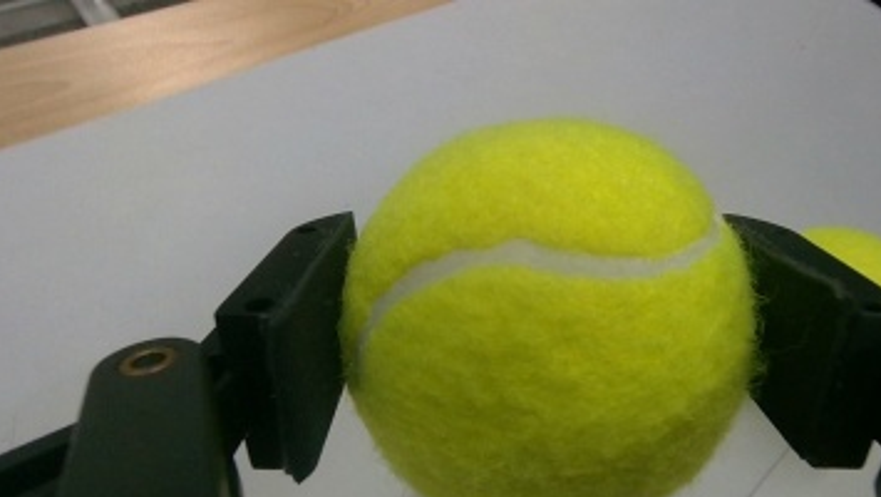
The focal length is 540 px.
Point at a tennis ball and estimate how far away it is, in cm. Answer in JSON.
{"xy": [547, 321], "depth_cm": 7.4}
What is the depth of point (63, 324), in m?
0.182
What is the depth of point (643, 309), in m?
0.075
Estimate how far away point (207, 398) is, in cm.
6.7
